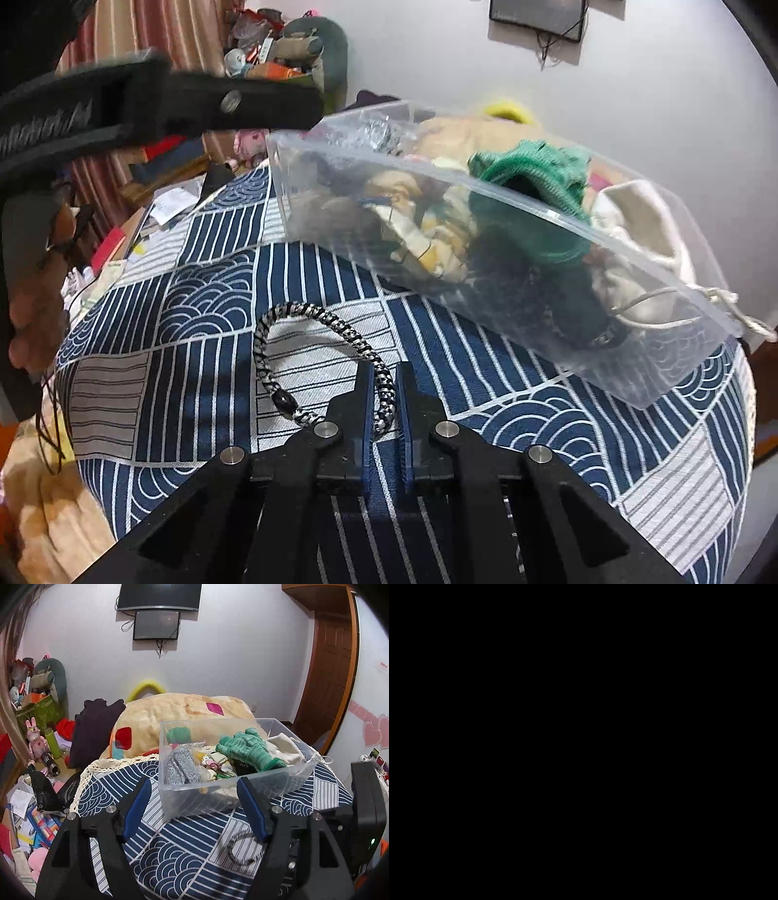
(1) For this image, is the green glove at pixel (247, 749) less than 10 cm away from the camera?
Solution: nope
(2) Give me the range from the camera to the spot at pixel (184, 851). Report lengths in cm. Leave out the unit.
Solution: 15
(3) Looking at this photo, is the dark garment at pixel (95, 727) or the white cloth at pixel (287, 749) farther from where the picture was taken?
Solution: dark garment
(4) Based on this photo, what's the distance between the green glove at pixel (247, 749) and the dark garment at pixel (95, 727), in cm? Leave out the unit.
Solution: 59
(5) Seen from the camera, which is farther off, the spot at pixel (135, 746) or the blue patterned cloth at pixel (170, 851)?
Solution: spot at pixel (135, 746)
